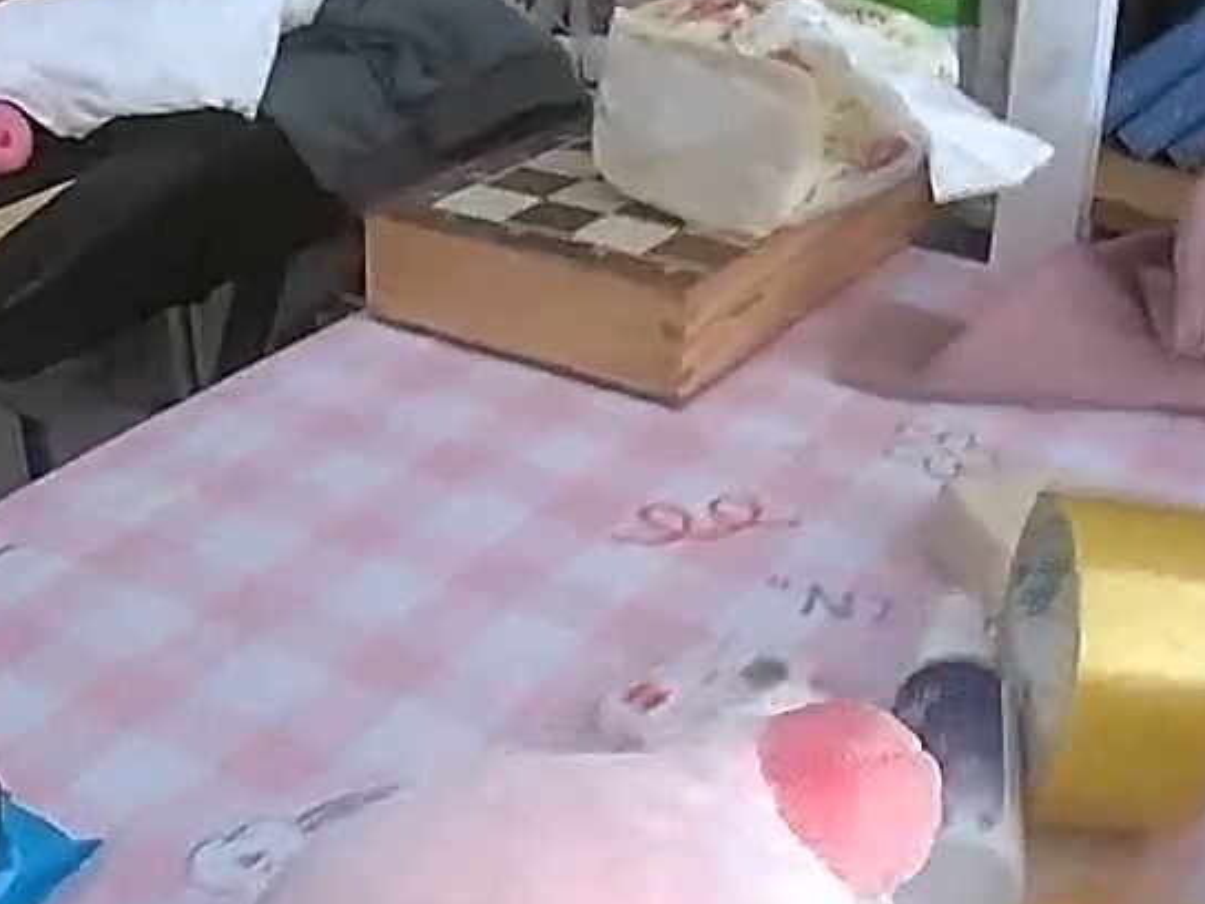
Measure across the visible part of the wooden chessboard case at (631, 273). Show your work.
Physical size ≈ 19.2 cm
Opposite edges: (366, 247), (831, 294)
Apparent size = √((831 - 366)² + (294 - 247)²) = 467 px
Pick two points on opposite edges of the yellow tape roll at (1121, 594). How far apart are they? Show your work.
Physical size ≈ 7.8 cm
Opposite edges: (1113, 827), (1137, 502)
Apparent size = √((1137 - 1113)² + (827 - 502)²) = 326 px
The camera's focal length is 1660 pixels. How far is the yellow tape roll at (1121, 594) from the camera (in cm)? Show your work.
Distance from the camera = focal length × physical size / apparent size = 1660 × 7.8 / 326 = 39.7 cm
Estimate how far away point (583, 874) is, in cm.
13.4
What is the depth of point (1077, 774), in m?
0.377
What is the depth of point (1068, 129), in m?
0.680
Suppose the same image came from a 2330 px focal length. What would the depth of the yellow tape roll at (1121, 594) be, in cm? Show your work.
Distance from the camera = focal length × physical size / apparent size = 2330 × 7.8 / 326 = 55.7 cm
